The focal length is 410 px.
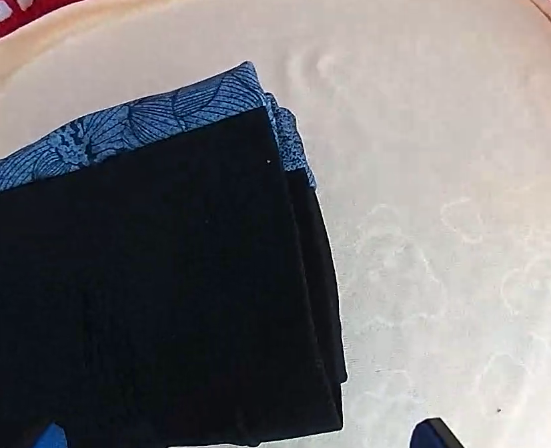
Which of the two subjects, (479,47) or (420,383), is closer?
(420,383)

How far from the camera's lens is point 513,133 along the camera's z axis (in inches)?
11.10

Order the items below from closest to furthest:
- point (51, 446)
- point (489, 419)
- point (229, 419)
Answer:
point (51, 446) → point (229, 419) → point (489, 419)

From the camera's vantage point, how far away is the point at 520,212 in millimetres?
264

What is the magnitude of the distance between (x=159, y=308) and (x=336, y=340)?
89mm

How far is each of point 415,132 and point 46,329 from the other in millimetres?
276

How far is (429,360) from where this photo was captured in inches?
9.70

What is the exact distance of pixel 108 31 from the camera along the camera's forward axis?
35.4cm

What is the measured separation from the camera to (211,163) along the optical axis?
20.5 centimetres

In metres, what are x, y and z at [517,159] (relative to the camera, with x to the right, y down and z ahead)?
(0.186, -0.058, 0.276)

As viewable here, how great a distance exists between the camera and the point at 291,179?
8.33 inches

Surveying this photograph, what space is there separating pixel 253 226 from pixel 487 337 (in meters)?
0.180

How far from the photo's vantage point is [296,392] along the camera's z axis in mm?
173

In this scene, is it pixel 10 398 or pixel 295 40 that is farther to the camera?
pixel 295 40

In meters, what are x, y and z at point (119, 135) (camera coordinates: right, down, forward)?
(-0.089, -0.055, 0.225)

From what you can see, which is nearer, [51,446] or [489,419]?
[51,446]

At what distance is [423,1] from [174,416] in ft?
1.286

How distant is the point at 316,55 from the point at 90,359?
0.277 m

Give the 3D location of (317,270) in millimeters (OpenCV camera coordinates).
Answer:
(20, 22, 199)

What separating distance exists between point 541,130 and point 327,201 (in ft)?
0.646

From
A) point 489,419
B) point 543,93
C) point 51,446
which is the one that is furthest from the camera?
point 543,93

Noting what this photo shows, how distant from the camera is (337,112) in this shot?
0.297m

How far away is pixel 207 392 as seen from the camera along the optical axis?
17.8 cm
